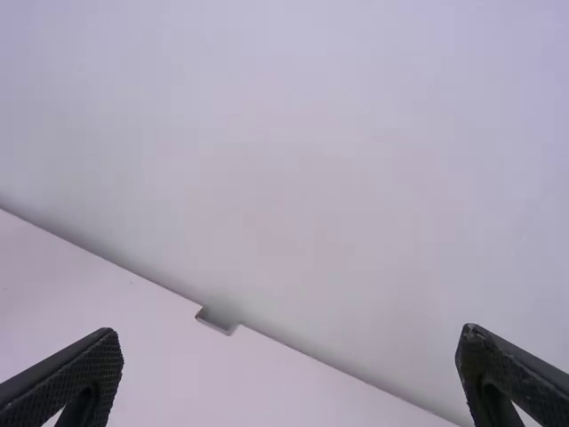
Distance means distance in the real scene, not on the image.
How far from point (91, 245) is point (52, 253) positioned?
0.222 feet

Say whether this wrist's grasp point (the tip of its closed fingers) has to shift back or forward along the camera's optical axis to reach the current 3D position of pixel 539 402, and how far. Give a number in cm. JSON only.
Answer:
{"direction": "back", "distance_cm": 3.0}

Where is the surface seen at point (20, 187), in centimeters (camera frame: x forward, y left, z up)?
(64.8, 49.9, 5.7)

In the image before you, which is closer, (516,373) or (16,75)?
(516,373)

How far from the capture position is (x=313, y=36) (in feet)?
1.28

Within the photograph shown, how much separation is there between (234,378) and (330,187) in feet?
0.93

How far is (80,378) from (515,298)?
1.543 ft

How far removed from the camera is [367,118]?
0.40 m

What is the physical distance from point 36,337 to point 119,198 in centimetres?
23.1

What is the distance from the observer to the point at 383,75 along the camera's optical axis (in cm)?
38.0

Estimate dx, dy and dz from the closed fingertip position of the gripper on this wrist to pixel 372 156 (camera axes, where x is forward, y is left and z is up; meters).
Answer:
(0.318, -0.102, 0.108)

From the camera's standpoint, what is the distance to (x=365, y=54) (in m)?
0.38

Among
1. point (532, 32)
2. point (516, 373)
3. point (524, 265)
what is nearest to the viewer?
point (516, 373)

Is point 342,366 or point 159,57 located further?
point 342,366

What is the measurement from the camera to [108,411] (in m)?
0.09

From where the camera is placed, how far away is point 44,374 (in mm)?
68

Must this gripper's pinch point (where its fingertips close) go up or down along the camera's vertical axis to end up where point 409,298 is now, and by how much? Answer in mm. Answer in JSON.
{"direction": "down", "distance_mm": 72}

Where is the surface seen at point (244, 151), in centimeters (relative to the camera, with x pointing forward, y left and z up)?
(46.7, 5.6, 8.8)

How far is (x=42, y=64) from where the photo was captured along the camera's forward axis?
527 mm

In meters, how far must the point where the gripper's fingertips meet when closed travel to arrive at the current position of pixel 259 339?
0.47

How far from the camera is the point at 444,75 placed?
14.22 inches

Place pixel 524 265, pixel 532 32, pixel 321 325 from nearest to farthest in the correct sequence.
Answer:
pixel 532 32 → pixel 524 265 → pixel 321 325

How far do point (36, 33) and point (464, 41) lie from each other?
58.0 cm

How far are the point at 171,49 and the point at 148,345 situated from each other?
0.40m

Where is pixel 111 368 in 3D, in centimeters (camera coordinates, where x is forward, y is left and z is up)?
(9.0, 4.5, -3.9)

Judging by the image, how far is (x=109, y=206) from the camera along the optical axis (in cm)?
58.8

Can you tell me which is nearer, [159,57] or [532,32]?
[532,32]
